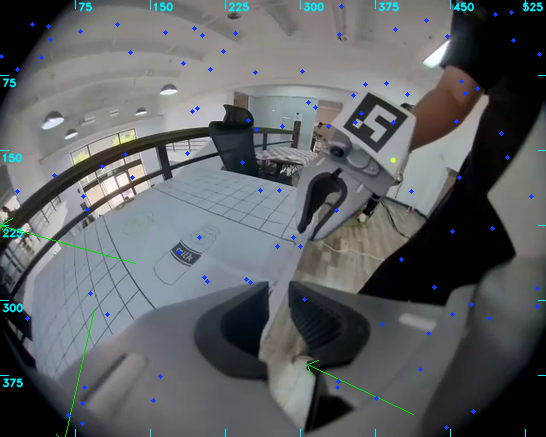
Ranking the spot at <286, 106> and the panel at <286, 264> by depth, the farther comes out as the spot at <286, 106>.
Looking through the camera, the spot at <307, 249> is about 127 cm away.
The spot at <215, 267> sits 25 cm from the camera.
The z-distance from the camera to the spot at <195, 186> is 54 cm.
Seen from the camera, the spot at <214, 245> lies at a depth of 30 cm.
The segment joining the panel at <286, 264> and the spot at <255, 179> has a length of 51 cm.
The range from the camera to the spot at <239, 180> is 64 cm.
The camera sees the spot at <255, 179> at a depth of 65 cm.
